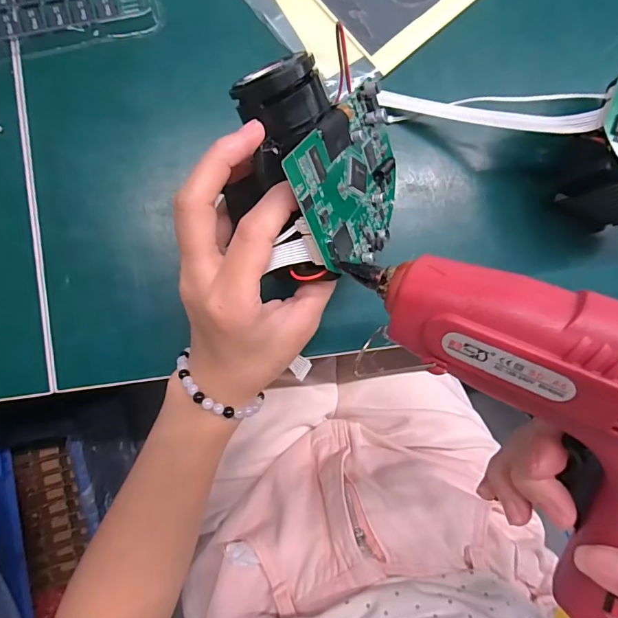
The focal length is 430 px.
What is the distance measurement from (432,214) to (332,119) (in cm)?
12.0

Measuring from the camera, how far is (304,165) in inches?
6.50

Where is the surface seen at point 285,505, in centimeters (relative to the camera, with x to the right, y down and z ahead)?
(-2.0, 15.0, 34.3)

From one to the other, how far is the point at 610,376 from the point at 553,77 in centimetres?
23.2

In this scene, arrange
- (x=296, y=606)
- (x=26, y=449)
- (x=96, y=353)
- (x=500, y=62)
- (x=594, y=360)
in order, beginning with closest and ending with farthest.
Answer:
(x=594, y=360) → (x=96, y=353) → (x=500, y=62) → (x=296, y=606) → (x=26, y=449)

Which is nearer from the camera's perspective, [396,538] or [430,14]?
[430,14]

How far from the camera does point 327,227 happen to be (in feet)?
0.589

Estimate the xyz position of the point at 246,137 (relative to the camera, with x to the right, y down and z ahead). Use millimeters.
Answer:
(-26, -70, 170)

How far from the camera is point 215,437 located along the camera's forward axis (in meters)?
0.229

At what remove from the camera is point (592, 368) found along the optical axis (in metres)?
0.135

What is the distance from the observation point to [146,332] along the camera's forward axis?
0.832ft

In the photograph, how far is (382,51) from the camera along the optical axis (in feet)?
0.865

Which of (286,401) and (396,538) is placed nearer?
(396,538)

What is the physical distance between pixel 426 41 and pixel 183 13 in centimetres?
15.6

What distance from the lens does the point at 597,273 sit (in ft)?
0.945

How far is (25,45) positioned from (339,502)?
37.2cm

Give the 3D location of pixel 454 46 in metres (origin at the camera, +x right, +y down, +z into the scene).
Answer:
(0.093, -0.171, 0.275)

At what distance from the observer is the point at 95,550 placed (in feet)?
0.828

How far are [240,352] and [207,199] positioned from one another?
0.233 feet

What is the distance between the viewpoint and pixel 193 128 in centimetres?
25.8

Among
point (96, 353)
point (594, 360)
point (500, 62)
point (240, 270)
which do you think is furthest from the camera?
point (500, 62)

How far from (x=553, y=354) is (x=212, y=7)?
0.898ft

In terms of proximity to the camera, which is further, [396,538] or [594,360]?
[396,538]
